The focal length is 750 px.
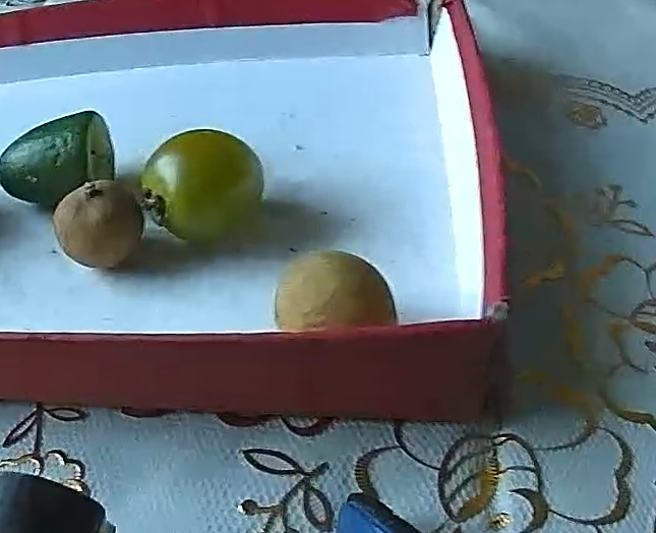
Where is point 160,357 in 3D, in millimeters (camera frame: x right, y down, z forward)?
(-37, 20, 165)

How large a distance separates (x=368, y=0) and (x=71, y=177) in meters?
0.145

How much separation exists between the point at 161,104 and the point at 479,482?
0.197m

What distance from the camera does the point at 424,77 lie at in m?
0.297

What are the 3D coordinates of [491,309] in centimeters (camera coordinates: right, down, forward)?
(3.6, 0.9, 16.3)

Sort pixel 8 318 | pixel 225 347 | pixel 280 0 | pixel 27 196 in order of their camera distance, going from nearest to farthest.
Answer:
pixel 225 347 < pixel 8 318 < pixel 27 196 < pixel 280 0

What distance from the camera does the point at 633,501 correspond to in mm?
165

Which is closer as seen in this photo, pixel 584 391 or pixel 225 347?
pixel 225 347

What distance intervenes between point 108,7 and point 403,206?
16.2 cm

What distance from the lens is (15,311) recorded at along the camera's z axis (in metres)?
0.215

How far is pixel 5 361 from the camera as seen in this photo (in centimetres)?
17.1

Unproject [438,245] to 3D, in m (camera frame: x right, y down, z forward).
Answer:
(0.034, -0.006, 0.229)

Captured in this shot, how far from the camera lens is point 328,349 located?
0.161 metres

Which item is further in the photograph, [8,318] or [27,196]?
[27,196]

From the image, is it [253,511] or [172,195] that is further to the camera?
[172,195]

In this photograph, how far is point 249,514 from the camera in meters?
0.166

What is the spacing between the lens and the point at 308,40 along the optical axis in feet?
1.012

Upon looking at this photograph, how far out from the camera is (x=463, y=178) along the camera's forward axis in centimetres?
23.4

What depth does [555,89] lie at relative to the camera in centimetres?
29.7

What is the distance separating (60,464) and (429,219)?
5.18 inches

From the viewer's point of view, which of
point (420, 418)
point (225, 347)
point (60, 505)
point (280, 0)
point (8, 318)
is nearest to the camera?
point (60, 505)

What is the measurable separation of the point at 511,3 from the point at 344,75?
11.6 centimetres

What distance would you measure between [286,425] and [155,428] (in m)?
0.033
